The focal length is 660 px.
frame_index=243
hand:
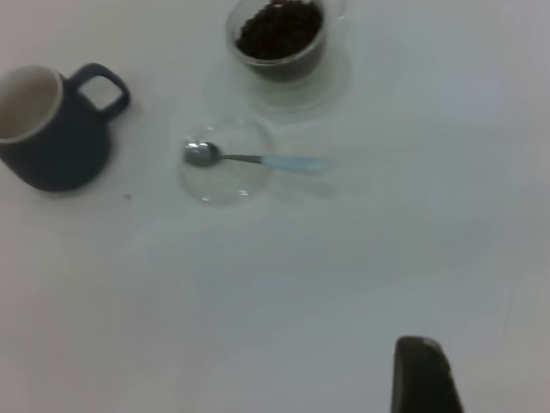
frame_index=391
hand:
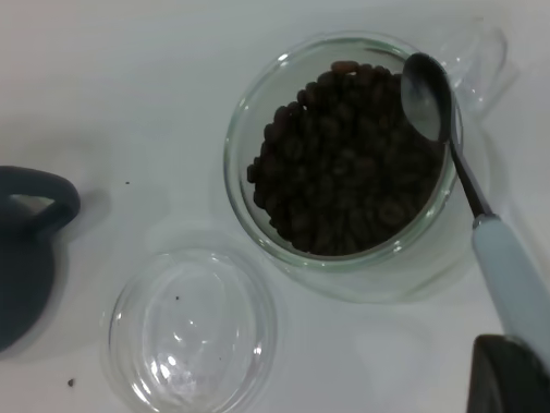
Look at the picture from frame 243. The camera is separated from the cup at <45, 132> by 53.2 cm.
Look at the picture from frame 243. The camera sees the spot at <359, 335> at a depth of 48.1 cm.
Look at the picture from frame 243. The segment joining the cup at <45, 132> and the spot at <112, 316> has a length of 15.6 cm.
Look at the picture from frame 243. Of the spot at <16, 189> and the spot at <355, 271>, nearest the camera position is the spot at <355, 271>.
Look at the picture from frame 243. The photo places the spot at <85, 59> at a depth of 67.7 cm.
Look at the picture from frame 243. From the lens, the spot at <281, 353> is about 49.0 cm away.
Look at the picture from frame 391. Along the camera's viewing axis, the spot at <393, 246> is 21.5 cm out.
